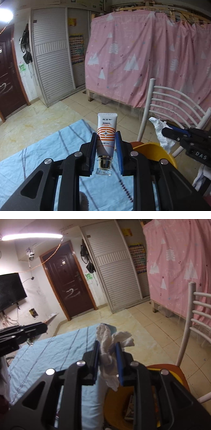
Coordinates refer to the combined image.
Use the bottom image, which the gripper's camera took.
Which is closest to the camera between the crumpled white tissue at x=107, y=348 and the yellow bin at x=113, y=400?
the crumpled white tissue
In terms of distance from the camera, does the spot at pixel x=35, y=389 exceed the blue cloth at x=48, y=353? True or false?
false
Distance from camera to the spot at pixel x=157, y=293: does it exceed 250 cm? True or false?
false
